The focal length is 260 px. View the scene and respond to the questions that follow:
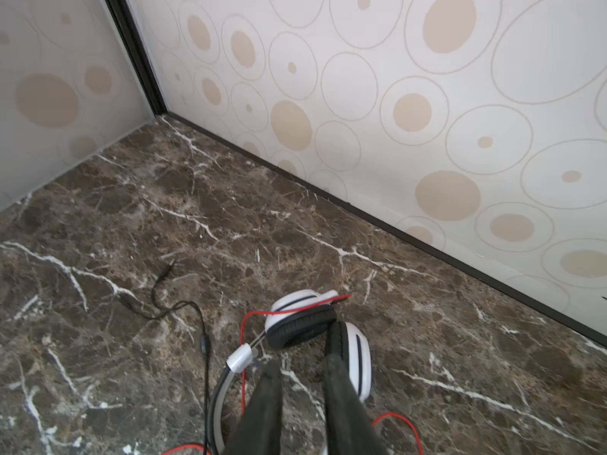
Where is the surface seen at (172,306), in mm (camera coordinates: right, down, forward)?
(-214, 121, 419)

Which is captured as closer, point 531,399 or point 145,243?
point 531,399

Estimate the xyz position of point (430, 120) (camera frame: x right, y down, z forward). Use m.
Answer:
(0.195, -0.155, 0.390)

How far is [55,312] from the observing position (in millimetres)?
404

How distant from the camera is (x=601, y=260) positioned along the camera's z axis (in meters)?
0.384

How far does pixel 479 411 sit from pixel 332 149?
468 millimetres

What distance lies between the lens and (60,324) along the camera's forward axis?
39.4 cm

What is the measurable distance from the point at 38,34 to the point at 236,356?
0.674m

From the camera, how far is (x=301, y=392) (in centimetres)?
36.4

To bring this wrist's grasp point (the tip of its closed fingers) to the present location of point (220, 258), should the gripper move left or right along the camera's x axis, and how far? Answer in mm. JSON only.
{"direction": "left", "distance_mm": 152}

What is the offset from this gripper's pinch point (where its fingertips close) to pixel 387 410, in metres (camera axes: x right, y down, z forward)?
(0.118, 0.190, 0.263)

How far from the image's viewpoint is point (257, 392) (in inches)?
2.99

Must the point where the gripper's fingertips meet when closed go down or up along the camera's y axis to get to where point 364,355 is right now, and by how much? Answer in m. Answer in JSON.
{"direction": "down", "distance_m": 0.096}

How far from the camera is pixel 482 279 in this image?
0.490 m

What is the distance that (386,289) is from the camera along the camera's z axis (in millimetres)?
457

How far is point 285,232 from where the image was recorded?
51.2cm

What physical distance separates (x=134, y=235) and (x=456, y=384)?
0.596 meters

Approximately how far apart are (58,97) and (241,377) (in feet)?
2.196

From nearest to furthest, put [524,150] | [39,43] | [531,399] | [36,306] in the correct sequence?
[524,150] < [531,399] < [36,306] < [39,43]

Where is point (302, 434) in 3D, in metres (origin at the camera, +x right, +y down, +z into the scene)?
(-0.001, 0.254, 0.339)

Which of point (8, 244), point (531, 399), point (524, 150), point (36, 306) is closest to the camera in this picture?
point (524, 150)

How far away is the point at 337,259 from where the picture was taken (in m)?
0.484

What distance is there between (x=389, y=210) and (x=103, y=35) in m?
0.735

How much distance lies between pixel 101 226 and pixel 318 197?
17.11 inches

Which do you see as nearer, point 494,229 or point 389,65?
point 389,65

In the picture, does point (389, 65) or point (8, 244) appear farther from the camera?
point (8, 244)

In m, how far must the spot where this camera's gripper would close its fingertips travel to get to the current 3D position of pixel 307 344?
0.328
